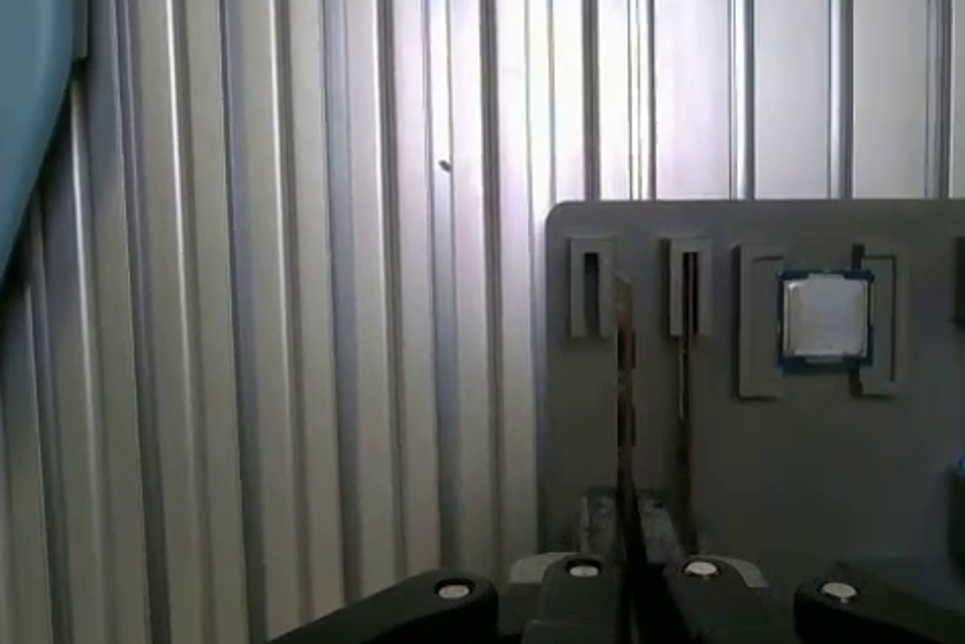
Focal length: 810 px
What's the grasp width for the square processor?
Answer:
Close to 3.4 centimetres.
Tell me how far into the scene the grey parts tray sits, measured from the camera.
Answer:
31.6 centimetres, roughly.
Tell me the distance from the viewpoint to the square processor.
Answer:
That's 30.1 centimetres.
